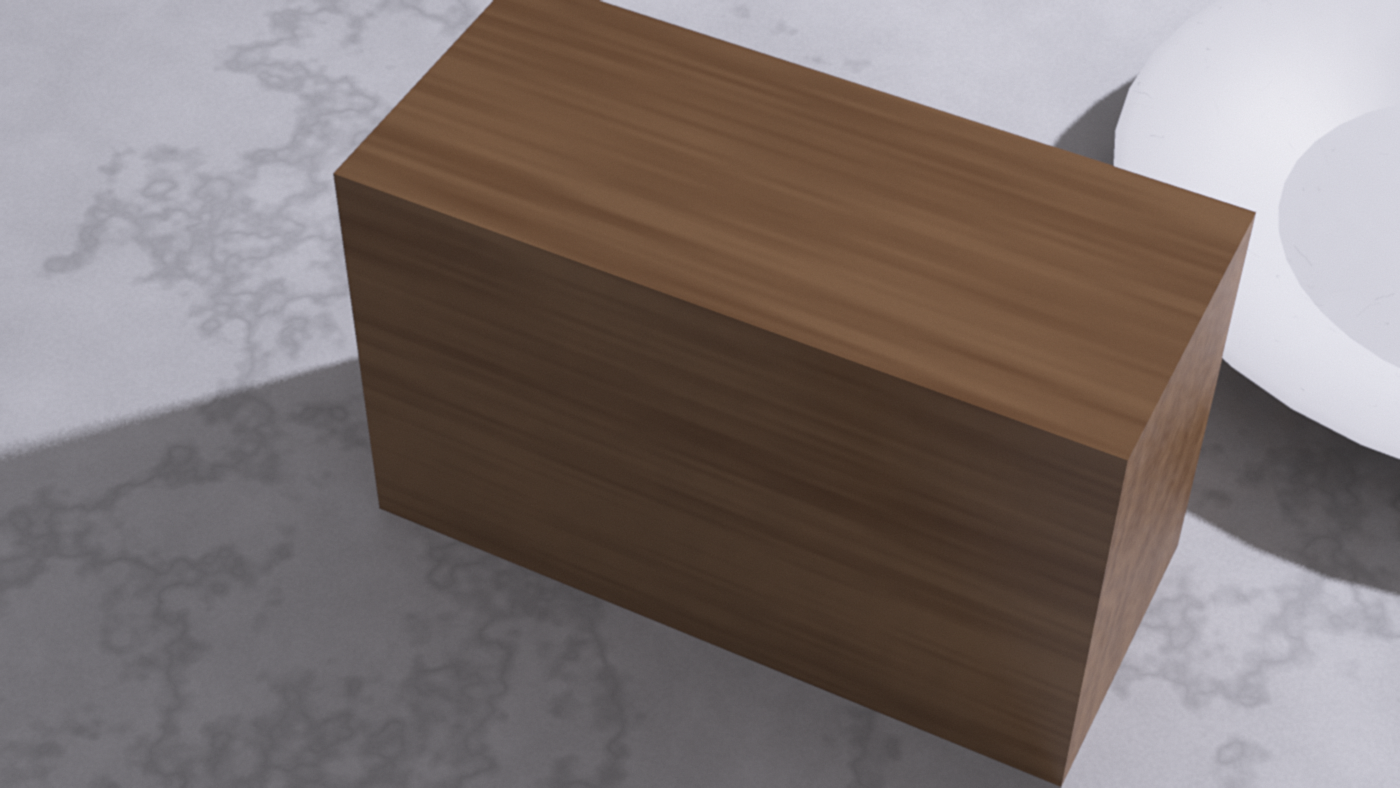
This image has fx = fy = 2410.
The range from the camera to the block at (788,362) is 14.7 inches.
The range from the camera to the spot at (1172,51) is 20.7 inches.
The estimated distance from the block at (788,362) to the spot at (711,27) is 7.9 inches.
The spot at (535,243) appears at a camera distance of 15.1 inches.
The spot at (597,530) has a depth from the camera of 16.8 inches.
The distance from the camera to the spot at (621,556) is 16.9 inches.
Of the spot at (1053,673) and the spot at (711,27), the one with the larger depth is the spot at (711,27).
